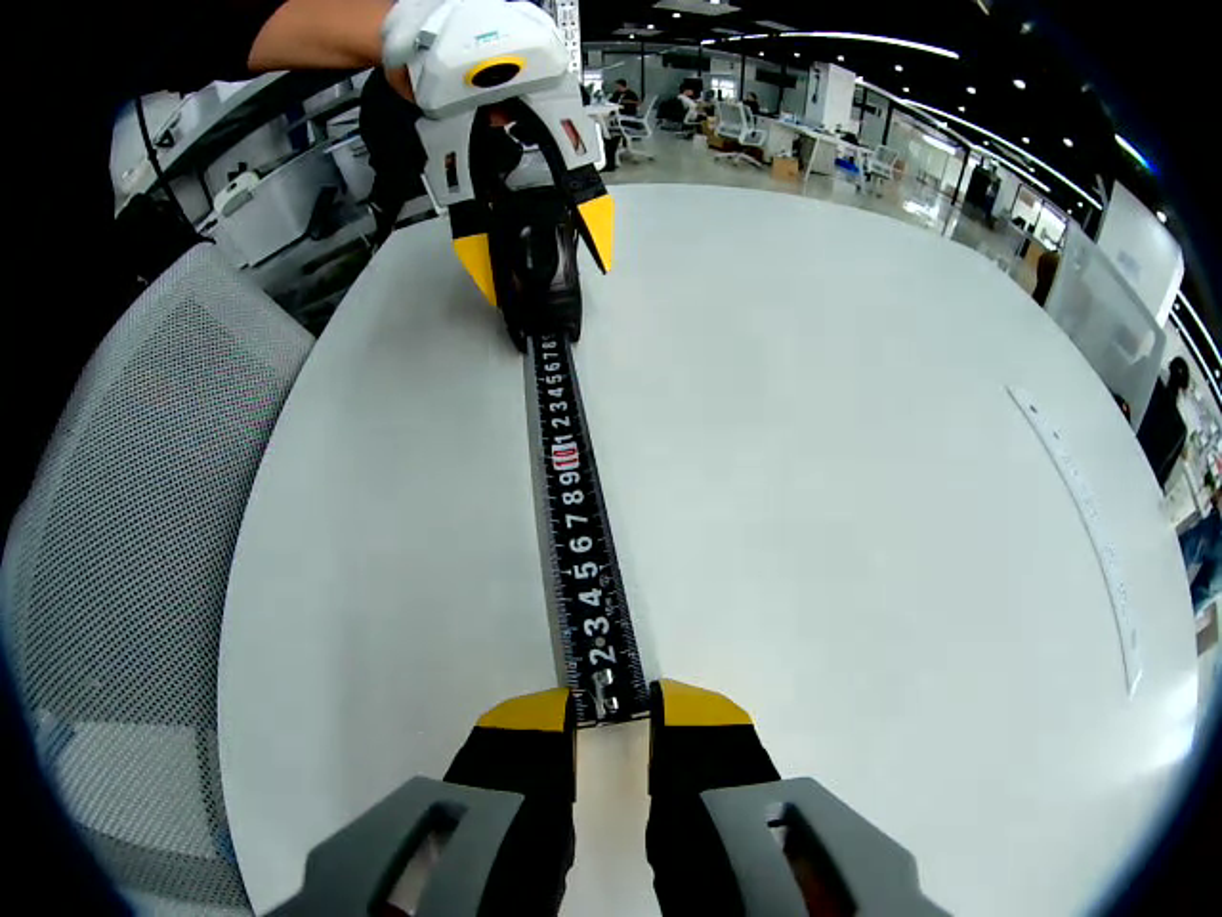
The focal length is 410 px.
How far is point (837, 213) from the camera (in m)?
0.406
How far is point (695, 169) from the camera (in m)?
2.832
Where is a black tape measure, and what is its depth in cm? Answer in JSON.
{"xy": [604, 677], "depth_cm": 11.0}
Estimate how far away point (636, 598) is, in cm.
14.3
